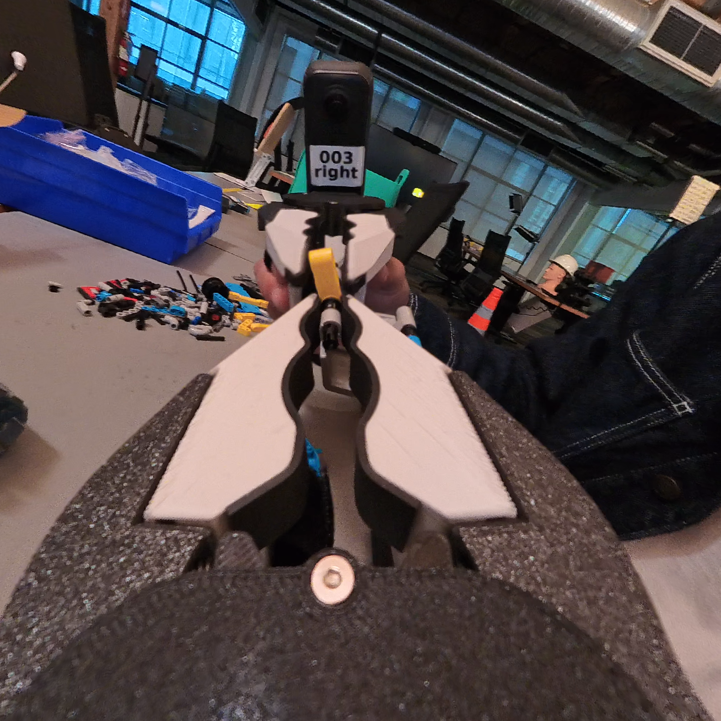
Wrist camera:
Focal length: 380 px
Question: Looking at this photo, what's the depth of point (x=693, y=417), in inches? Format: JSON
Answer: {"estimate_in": 11.7}

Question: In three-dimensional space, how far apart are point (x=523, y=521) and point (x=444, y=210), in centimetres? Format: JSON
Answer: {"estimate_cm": 108.1}

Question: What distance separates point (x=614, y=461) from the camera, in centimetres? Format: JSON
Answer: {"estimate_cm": 32.9}

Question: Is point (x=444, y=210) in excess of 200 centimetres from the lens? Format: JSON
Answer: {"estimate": false}

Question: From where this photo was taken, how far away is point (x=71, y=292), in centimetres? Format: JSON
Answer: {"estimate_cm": 36.2}

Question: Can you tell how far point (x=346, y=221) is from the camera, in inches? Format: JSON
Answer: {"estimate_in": 8.5}

